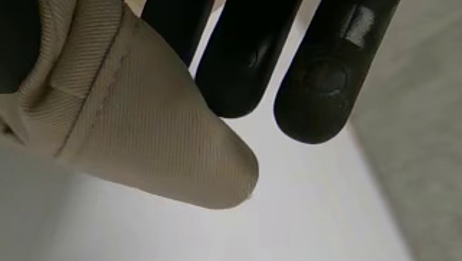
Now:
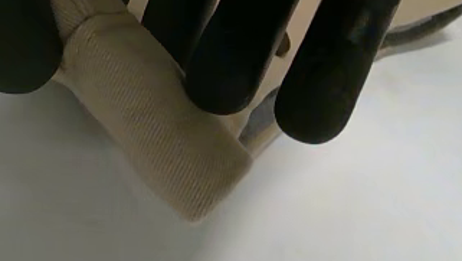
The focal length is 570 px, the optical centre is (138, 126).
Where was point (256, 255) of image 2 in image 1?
out of view
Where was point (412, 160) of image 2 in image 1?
out of view
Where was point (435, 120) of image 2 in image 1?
out of view
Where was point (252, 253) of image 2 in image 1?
out of view
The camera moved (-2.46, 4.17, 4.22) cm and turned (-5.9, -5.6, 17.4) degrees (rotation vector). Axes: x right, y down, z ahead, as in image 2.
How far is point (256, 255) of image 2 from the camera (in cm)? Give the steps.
Match in image 1: out of view, so can't triangulate
Depth ≈ 17.5 cm
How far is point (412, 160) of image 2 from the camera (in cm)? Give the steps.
Match in image 1: out of view, so can't triangulate
Depth ≈ 26.0 cm
